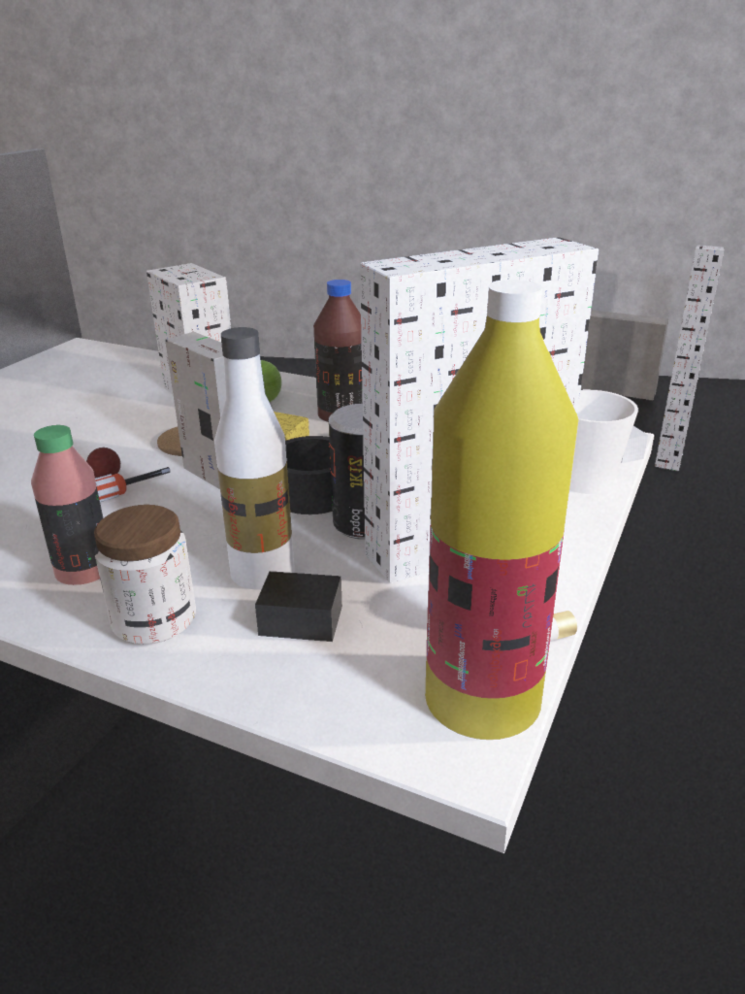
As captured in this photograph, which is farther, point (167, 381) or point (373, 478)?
point (167, 381)

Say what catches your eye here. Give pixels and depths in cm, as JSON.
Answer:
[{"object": "bottle", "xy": [498, 522], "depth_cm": 47.5}]

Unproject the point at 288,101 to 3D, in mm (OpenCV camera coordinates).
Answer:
(-325, -1530, 3072)

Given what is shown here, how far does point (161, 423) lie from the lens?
3.417 ft

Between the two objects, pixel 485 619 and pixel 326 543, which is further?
pixel 326 543

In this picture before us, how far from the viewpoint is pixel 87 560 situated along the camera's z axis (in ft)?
2.377

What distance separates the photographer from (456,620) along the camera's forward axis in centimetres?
52.4

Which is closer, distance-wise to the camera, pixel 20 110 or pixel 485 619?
pixel 485 619

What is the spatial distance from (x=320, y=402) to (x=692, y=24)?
255.8 centimetres

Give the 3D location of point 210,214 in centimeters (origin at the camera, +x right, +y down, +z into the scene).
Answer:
(-67.9, -118.8, 333.7)

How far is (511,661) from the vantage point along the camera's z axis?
0.530 metres

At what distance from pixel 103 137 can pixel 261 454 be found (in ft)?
10.287

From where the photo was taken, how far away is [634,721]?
1.661 meters

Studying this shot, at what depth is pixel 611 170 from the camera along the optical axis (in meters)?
3.005

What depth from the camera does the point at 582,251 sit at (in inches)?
25.85

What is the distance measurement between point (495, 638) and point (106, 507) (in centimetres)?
50.4

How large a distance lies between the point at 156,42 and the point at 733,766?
312.0 cm

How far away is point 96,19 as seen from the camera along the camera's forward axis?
9.980 ft
